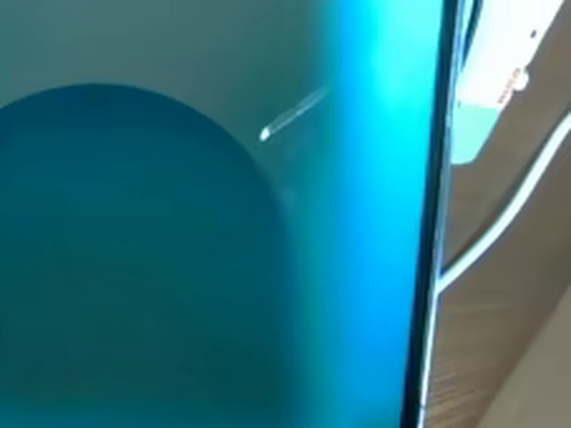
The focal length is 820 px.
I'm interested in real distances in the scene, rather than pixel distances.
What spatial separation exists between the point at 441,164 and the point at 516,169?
50.1cm

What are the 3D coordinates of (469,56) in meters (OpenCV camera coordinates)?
(0.083, -0.074, 0.409)

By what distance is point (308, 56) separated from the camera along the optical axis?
0.082 meters

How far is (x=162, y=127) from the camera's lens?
0.266 ft

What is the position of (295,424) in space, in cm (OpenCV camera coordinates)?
(0.1, 2.3, 9.1)

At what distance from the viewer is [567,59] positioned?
1.753ft

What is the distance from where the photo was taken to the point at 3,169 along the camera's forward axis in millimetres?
79

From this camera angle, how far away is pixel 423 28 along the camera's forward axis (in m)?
0.083

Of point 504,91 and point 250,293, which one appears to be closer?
point 250,293

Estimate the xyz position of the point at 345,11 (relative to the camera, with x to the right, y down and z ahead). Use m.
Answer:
(0.005, -0.020, 0.082)

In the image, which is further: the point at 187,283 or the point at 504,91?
the point at 504,91

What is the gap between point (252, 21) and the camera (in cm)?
8.0

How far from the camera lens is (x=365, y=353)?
9.1 centimetres

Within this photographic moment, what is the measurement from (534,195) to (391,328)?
550 mm

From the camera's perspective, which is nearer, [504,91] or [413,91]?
[413,91]

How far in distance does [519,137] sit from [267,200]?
0.483 meters

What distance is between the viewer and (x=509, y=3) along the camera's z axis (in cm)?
40.1

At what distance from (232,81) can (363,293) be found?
0.026 metres

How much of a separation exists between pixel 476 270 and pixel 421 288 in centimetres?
53.9

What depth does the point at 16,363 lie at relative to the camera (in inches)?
3.30
